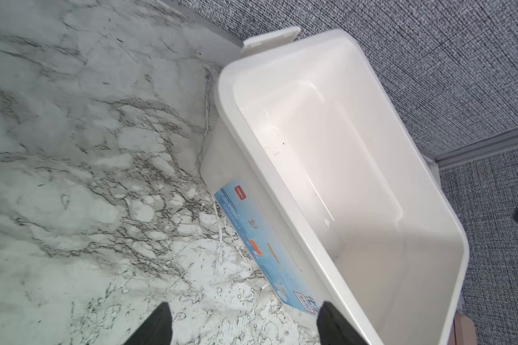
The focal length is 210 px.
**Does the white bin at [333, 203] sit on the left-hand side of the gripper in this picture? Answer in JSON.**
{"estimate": false}

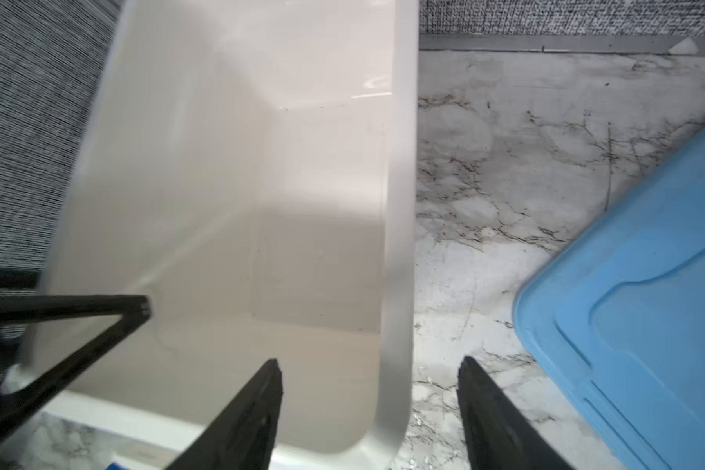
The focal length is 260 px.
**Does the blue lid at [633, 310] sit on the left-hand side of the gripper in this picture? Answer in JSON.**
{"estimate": false}

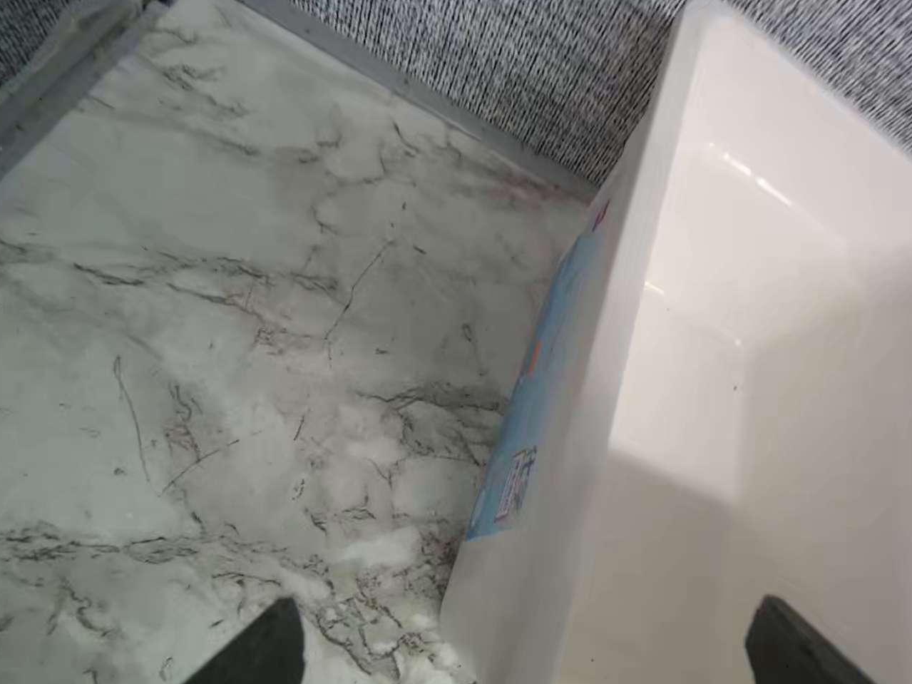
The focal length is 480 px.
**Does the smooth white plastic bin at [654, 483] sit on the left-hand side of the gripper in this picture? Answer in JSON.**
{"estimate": false}

